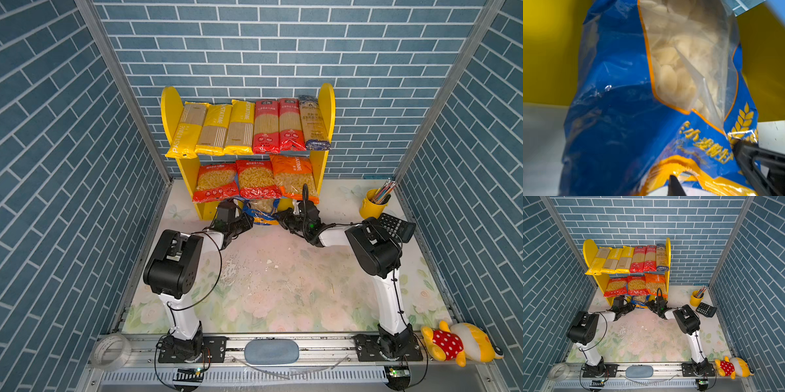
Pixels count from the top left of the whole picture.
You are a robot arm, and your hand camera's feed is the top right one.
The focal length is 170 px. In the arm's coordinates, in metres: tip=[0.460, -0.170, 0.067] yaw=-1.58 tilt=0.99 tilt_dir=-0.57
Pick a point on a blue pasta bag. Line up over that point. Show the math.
Blue pasta bag: pixel (619, 76)
Going straight down, the gripper lands at: (607, 174)
Error right in the image ≈ -0.025 m (measured in the arm's xy plane; from this camera angle, the point appears right of the landing spot)
Error up in the image ≈ 0.049 m
Image right, in the arm's axes = (cos(yaw), sin(yaw)) = (cos(-1.58), sin(-1.58)) = (-0.009, -1.000)
Image up, in the arm's axes = (-sin(yaw), cos(yaw)) = (1.000, -0.009)
Move = error right × image right + error up × image up = -0.025 × (-0.009, -1.000) + 0.049 × (1.000, -0.009) = (0.049, 0.025) m
New position = tip + move = (0.460, -0.170) + (0.049, 0.025) = (0.509, -0.145) m
Length of the move = √(0.049² + 0.025²) = 0.055 m
Already lined up (within 0.02 m)? 0.055 ≥ 0.02, so no
